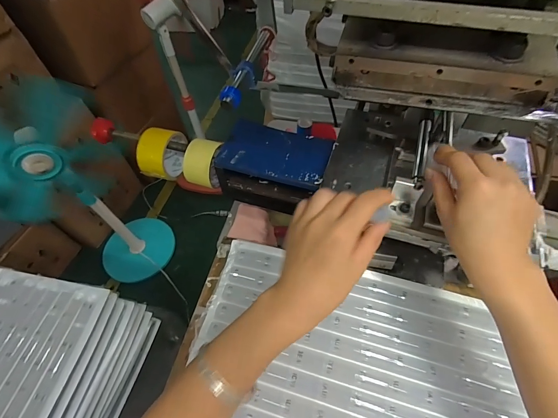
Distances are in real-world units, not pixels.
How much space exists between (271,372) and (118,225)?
3.167ft

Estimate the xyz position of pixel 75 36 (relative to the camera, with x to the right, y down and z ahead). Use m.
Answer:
(-0.621, -0.527, 0.934)

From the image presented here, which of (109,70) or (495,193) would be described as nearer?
(495,193)

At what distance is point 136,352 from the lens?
70.2 cm

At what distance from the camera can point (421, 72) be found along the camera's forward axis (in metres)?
0.252

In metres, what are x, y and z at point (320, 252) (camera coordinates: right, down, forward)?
(0.032, 0.034, 0.237)

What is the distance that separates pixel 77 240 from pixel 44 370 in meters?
0.806

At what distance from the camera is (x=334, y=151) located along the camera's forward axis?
1.427 ft

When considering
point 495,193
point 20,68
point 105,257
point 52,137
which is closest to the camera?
point 495,193

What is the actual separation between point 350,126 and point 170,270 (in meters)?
0.969

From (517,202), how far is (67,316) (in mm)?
676

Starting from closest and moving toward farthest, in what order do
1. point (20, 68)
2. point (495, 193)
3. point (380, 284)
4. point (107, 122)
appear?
point (495, 193) < point (380, 284) < point (107, 122) < point (20, 68)

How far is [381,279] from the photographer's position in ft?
1.367

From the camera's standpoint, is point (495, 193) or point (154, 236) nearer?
point (495, 193)

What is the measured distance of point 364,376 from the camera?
362 mm

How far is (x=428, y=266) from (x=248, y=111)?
39.53 inches

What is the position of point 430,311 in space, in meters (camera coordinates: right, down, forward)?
(0.194, 0.131, 0.394)

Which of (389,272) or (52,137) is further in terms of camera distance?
(52,137)

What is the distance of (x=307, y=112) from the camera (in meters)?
1.161

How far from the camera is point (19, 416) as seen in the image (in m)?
0.464

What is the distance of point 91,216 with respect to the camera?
1.205 meters

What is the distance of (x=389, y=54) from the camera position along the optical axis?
25.5 cm

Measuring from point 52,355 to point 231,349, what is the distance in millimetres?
447
